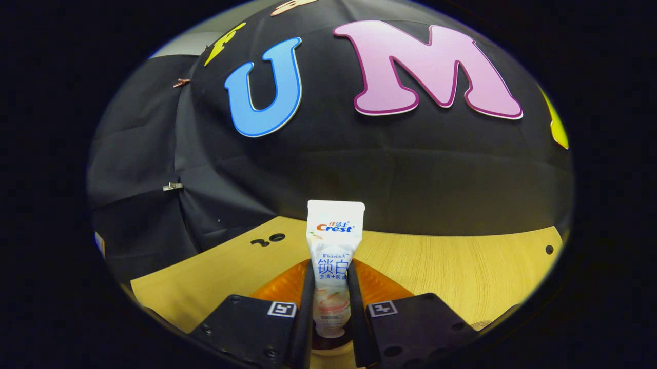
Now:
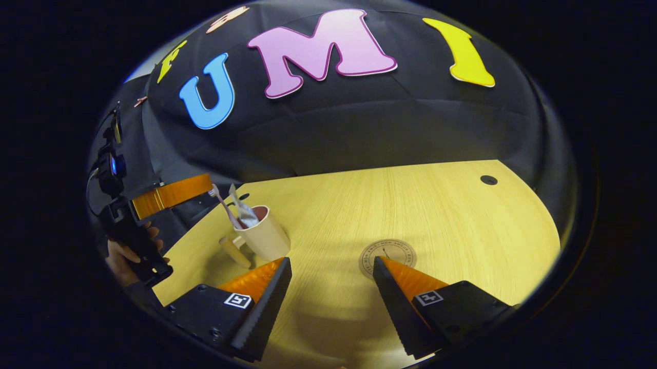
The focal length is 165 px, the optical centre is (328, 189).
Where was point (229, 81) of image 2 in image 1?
[298, 74]
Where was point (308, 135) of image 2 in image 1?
[400, 182]
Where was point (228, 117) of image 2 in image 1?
[284, 125]
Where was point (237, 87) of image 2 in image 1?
[307, 85]
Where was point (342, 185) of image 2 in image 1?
[428, 262]
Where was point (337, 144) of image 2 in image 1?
[434, 204]
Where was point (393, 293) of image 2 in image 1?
on the gripper
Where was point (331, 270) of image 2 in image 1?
out of view
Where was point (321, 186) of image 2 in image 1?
[397, 258]
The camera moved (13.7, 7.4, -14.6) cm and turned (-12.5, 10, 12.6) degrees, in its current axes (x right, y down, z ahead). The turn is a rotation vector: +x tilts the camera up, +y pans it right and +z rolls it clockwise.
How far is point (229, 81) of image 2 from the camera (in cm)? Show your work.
In image 1: (298, 74)
Lens distortion: too large to triangulate
Estimated depth ≈ 33.5 cm
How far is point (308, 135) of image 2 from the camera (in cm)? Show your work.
In image 1: (400, 182)
Lens distortion: too large to triangulate
Estimated depth ≈ 46.4 cm
